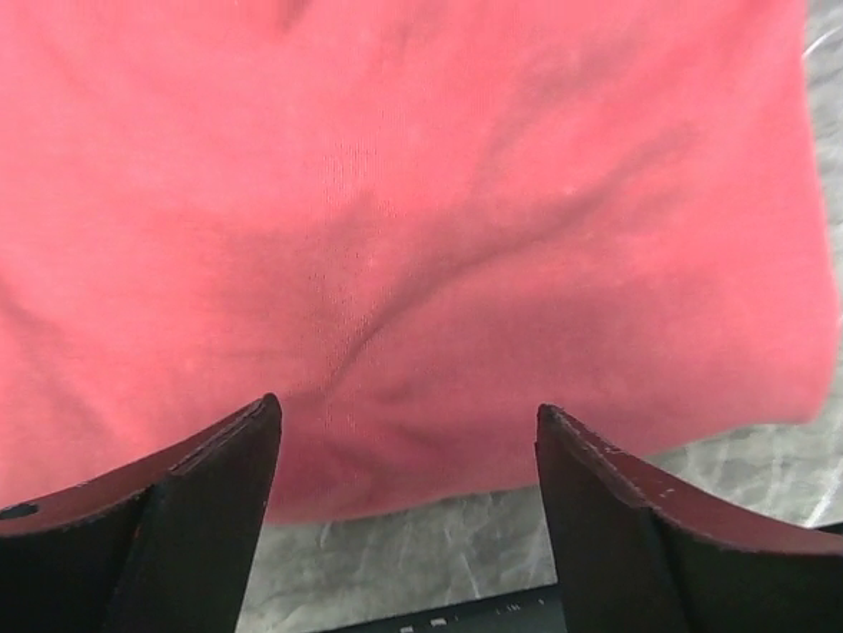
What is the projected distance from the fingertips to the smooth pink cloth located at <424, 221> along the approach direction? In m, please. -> roughly 0.045 metres
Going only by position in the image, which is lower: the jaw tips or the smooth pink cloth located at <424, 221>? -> the jaw tips
